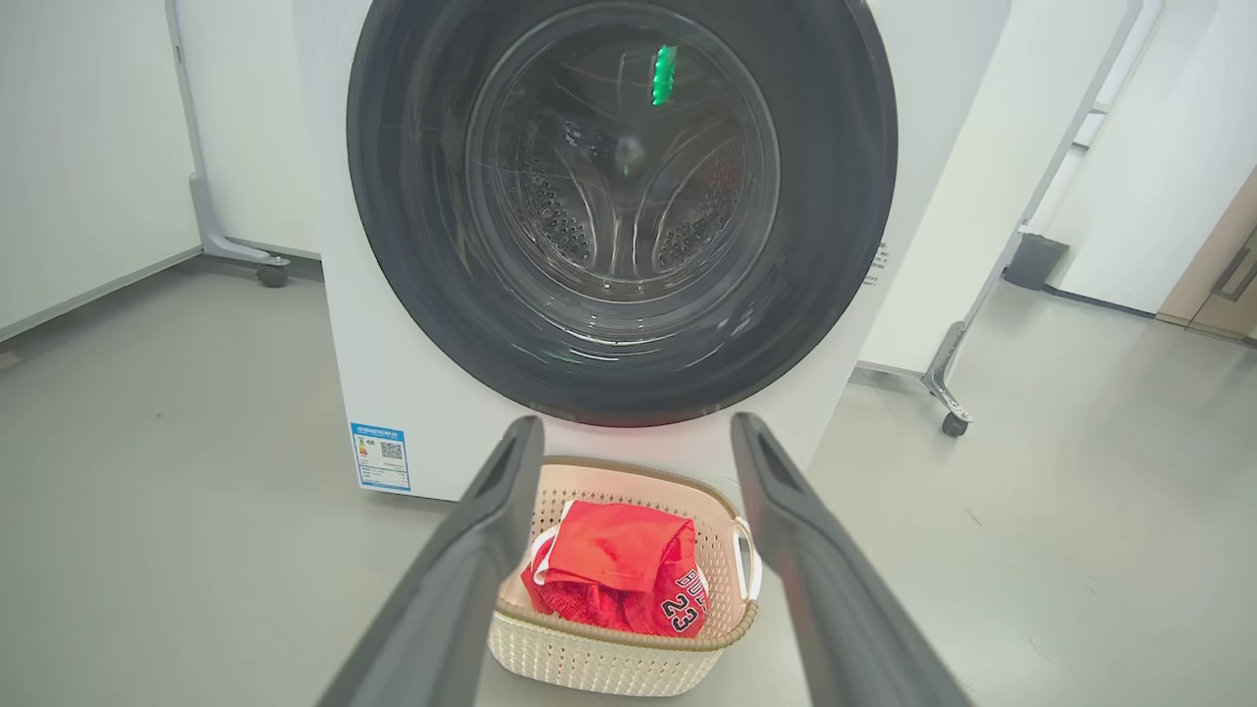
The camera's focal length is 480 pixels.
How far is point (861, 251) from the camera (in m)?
0.405
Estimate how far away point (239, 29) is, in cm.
83.5
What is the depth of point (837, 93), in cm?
36.5
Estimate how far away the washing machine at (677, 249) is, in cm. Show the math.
Actual span ~ 54.7 cm
Opposite edges: (321, 249), (904, 249)
Apparent span = 904 - 321 = 583 px
Depth = focal length * actual span / apparent span = 480 * 54.7 / 583 = 45.0 cm
